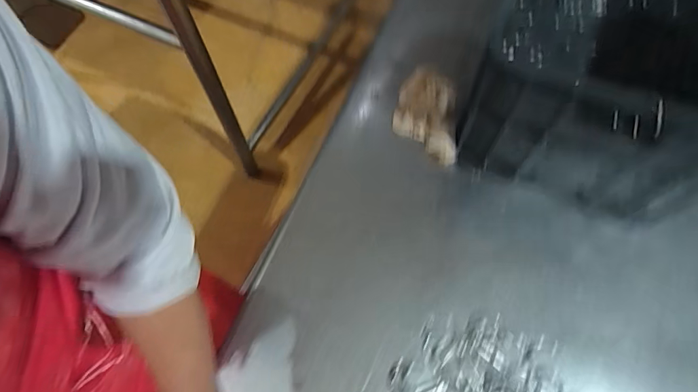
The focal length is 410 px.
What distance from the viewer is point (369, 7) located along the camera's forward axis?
1.968 meters

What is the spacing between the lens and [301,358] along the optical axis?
59.0 cm

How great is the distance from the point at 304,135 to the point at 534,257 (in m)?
1.092

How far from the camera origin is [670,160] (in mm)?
513

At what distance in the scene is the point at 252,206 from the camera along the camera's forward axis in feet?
4.567

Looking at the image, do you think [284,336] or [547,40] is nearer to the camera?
[284,336]

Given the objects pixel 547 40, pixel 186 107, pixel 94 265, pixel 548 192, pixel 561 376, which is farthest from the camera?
pixel 186 107

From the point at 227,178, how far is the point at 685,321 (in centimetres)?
128.2

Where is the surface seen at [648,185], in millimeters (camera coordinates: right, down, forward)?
(414, -15, 569)

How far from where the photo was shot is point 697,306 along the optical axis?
24.07 inches

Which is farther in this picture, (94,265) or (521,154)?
(521,154)

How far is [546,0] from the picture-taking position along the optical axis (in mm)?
845

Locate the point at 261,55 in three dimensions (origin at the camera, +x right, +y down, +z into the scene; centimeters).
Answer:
(-37.0, -59.0, 173.5)

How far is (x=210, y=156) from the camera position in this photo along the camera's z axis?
4.864 ft

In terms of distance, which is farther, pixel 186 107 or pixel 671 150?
pixel 186 107

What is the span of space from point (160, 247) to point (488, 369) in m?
0.460

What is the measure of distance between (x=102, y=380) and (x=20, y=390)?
0.373 ft

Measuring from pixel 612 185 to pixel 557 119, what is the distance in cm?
15.7

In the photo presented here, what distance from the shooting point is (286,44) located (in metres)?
1.750

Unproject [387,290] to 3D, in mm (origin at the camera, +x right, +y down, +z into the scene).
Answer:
(57, 141, 612)

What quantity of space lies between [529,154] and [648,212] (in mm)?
200

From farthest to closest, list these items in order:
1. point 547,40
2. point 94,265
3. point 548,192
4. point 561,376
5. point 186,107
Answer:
point 186,107 → point 547,40 → point 548,192 → point 561,376 → point 94,265

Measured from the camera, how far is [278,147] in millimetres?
1583
